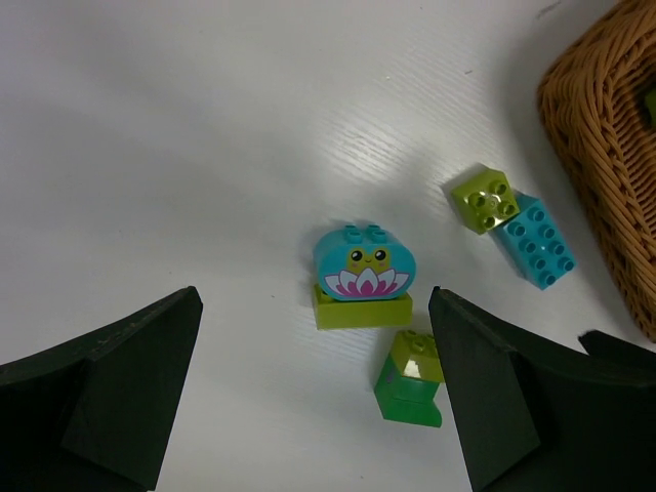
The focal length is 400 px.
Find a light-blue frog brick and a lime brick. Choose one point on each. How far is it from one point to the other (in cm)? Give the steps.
Light-blue frog brick: pixel (361, 263), depth ≈ 25.1 cm
Lime brick: pixel (333, 315), depth ≈ 26.0 cm
Gap across the image ≈ 3.8 cm
Depth gap = 26.0 − 25.1 = 0.9 cm
Straight-line distance = √(gap across the image² + depth gap²) = √(3.8² + 0.9²) = 3.9 cm
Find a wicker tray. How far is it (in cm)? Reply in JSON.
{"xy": [590, 94], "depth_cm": 20.5}
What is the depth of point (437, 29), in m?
0.241
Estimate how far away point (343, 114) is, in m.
0.250
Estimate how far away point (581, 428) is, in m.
0.061
